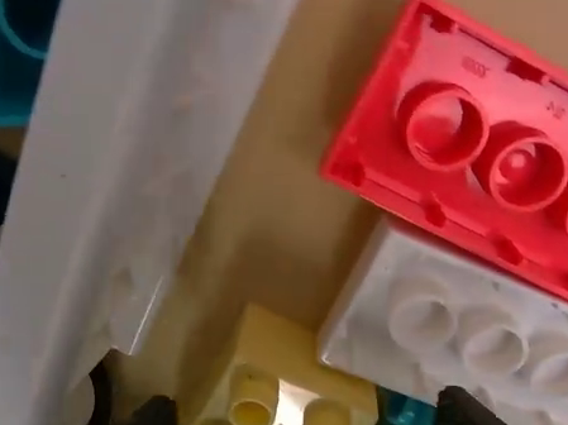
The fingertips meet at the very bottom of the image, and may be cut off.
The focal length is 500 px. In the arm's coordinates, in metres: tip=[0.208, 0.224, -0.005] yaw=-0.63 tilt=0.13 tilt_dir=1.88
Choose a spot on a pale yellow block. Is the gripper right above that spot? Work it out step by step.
Pale yellow block: at (257, 357)
Spot straight below the gripper: (309, 404)
Gap right in the image ≈ -0.011 m
Gap up in the image ≈ 0.010 m
Image right, in the arm's axes = (cos(yaw), sin(yaw)) = (cos(-0.63), sin(-0.63)) = (0.808, -0.589)
Image up, in the arm's axes = (-sin(yaw), cos(yaw)) = (0.589, 0.808)
Move = gap right × image right + gap up × image up = -0.011 × (0.808, -0.589) + 0.010 × (0.589, 0.808) = (-0.003, 0.015) m
New position = tip + move = (0.208, 0.224) + (-0.003, 0.015) = (0.205, 0.239) m
Length of the move = √((-0.003)² + 0.015²) = 0.015 m
Lined up (within 0.02 m)? 0.015 < 0.02, so yes
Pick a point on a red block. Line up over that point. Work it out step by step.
Red block: at (501, 166)
Spot straight below the gripper: (309, 404)
Gap right in the image ≈ 0.033 m
Gap up in the image ≈ 0.048 m
Image right, in the arm's axes = (cos(yaw), sin(yaw)) = (cos(-0.63), sin(-0.63)) = (0.808, -0.589)
Image up, in the arm's axes = (-sin(yaw), cos(yaw)) = (0.589, 0.808)
Move = gap right × image right + gap up × image up = 0.033 × (0.808, -0.589) + 0.048 × (0.589, 0.808) = (0.055, 0.019) m
New position = tip + move = (0.208, 0.224) + (0.055, 0.019) = (0.263, 0.243) m
Length of the move = √(0.055² + 0.019²) = 0.058 m
Lined up before the move (within 0.02 m)? 0.058 ≥ 0.02, so no
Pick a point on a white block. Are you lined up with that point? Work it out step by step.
White block: at (483, 334)
Spot straight below the gripper: (309, 404)
Gap right in the image ≈ 0.034 m
Gap up in the image ≈ 0.015 m
Image right, in the arm's axes = (cos(yaw), sin(yaw)) = (cos(-0.63), sin(-0.63)) = (0.808, -0.589)
Image up, in the arm's axes = (-sin(yaw), cos(yaw)) = (0.589, 0.808)
Move = gap right × image right + gap up × image up = 0.034 × (0.808, -0.589) + 0.015 × (0.589, 0.808) = (0.036, -0.008) m
New position = tip + move = (0.208, 0.224) + (0.036, -0.008) = (0.244, 0.216) m
Length of the move = √(0.036² + (-0.008)²) = 0.037 m
Lined up (within 0.02 m)? 0.037 ≥ 0.02, so no
